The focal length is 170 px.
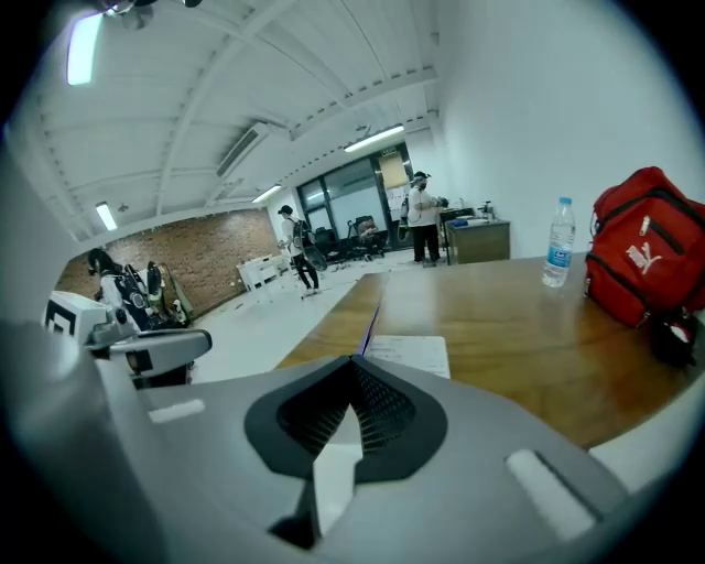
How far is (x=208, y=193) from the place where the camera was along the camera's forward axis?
297.7cm

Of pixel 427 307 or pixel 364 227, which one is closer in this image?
pixel 427 307

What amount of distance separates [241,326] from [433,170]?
4562mm

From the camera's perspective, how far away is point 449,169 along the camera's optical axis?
2.553 meters

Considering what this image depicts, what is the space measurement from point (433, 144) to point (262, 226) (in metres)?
5.174

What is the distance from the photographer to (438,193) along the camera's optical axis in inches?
118.28

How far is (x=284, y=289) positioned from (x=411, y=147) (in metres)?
4.145

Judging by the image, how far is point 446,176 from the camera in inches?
104.98

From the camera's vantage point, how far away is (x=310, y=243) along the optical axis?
2.545 m

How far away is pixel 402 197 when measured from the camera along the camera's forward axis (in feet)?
11.750

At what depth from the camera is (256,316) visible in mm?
2491

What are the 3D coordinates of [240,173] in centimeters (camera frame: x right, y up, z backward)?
(-220.4, 204.1, -257.5)

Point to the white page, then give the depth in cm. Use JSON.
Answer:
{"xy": [410, 356], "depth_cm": 25.3}

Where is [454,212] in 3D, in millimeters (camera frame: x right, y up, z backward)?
(1421, 923, -2042)

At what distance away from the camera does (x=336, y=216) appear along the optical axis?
447.4 centimetres

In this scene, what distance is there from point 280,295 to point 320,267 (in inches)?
47.27

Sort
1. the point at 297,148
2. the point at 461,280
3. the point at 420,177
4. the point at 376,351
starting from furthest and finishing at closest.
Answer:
the point at 297,148
the point at 420,177
the point at 461,280
the point at 376,351

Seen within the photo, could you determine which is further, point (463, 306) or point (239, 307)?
point (239, 307)
